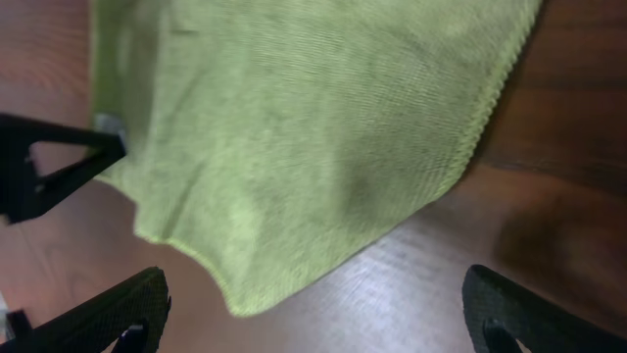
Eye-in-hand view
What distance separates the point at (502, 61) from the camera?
10.0 centimeters.
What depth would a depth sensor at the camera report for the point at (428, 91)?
11.5 centimeters.
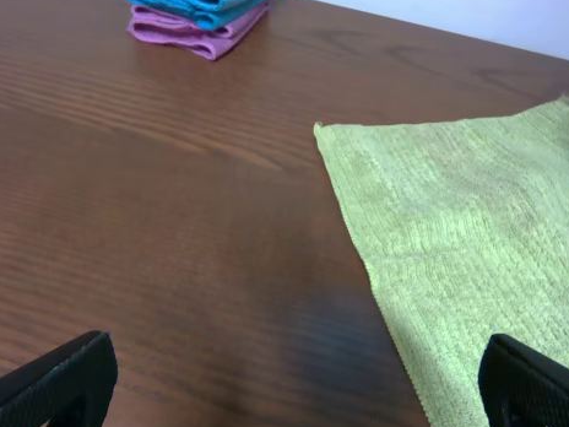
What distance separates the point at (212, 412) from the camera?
19.9 centimeters.
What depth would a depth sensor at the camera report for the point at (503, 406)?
8.4 centimeters.
